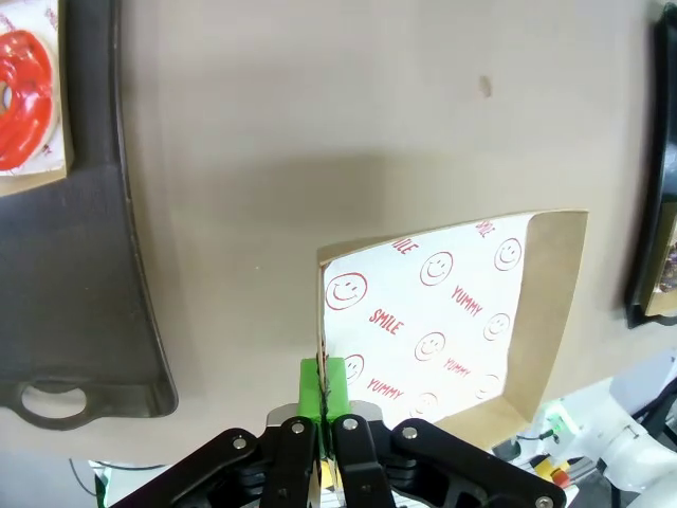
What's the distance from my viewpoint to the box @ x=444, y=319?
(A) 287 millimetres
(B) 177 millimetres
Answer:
B
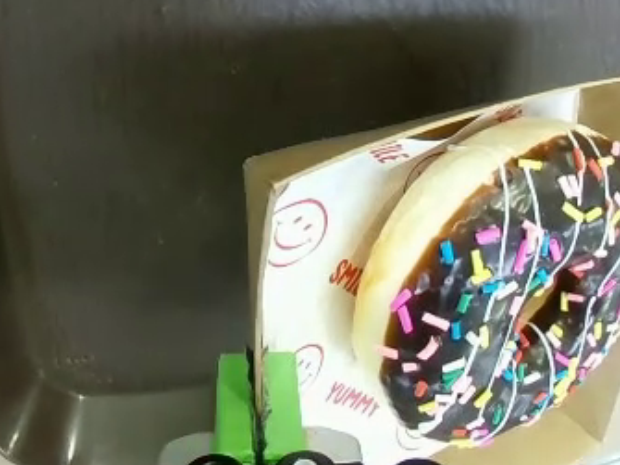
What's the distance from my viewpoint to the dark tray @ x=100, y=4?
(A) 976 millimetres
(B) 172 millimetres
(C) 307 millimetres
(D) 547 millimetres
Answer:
B
